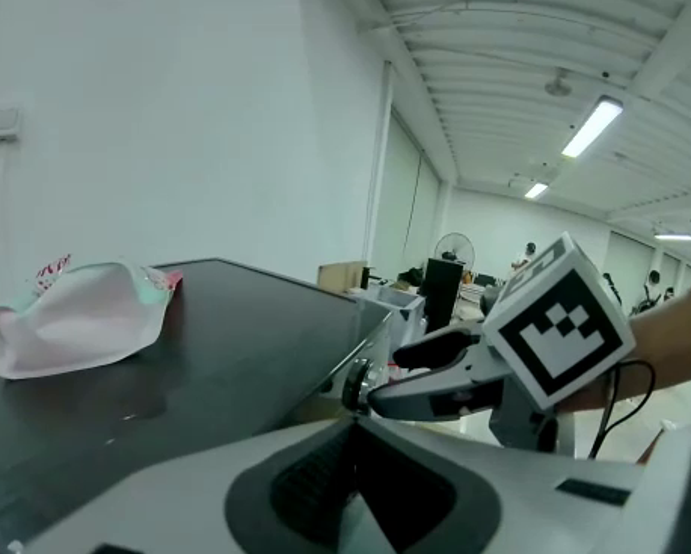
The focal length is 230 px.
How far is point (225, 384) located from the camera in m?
0.137

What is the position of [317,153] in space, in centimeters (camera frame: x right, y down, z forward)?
(-15.0, -67.8, 117.4)

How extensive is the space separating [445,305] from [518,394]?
2.515 m

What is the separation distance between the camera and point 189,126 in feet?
2.000

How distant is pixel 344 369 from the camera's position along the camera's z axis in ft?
0.606

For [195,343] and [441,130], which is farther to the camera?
[441,130]

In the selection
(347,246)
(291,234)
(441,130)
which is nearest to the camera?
(291,234)

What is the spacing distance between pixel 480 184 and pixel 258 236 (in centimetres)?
495.9

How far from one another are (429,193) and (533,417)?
14.262 ft

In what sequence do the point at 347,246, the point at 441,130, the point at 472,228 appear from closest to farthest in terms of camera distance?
the point at 347,246
the point at 441,130
the point at 472,228

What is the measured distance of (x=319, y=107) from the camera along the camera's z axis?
3.578ft

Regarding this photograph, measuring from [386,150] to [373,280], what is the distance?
141.8cm

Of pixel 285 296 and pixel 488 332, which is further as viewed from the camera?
pixel 285 296

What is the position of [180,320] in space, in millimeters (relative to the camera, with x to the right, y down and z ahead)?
(-182, 44, 214)

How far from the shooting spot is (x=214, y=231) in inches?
31.21

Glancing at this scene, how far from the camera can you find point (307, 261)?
4.279 ft

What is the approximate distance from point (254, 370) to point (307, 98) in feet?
4.250

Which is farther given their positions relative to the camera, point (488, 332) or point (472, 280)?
point (472, 280)

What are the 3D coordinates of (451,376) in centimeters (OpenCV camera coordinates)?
(7.2, 6.6, 13.5)

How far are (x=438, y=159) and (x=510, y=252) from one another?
239.4cm

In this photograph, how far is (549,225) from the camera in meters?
3.698

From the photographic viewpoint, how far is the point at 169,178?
23.93 inches

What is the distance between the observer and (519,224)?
4019 millimetres
